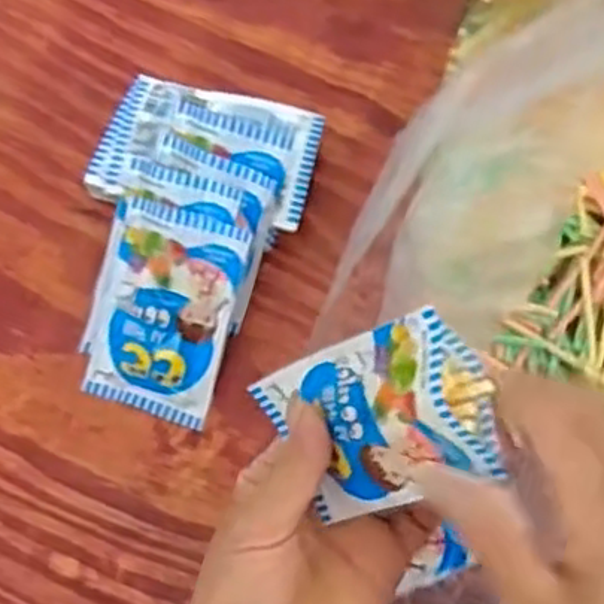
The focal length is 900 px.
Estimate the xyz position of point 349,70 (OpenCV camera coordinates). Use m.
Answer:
(0.027, -0.133, 0.519)

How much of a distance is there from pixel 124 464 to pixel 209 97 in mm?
199

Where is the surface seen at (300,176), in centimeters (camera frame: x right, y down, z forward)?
(-0.1, -6.4, 46.5)

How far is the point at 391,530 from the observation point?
1.211ft

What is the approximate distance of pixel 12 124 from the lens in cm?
51.3

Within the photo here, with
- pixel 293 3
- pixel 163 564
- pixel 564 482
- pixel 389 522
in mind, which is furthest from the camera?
pixel 293 3

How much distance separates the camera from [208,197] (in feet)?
1.455

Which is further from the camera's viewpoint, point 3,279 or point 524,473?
point 3,279

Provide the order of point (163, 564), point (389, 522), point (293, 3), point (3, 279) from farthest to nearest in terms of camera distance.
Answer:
point (293, 3) → point (3, 279) → point (163, 564) → point (389, 522)

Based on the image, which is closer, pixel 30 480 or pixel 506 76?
pixel 506 76

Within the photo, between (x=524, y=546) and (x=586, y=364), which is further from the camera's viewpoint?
(x=586, y=364)

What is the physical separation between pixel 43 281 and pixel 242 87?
0.156m

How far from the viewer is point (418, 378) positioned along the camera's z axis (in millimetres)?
297

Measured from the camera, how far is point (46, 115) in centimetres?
51.5

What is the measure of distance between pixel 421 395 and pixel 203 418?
180 millimetres

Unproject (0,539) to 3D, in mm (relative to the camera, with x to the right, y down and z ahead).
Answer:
(-147, 116, 440)

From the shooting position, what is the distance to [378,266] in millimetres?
415

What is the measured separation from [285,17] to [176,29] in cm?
6.5

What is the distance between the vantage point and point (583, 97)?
1.241 feet

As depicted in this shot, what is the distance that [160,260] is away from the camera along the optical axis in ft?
1.427

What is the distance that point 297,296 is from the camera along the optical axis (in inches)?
18.77

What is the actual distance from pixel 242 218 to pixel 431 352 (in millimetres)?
176

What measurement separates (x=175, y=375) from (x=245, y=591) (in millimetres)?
140
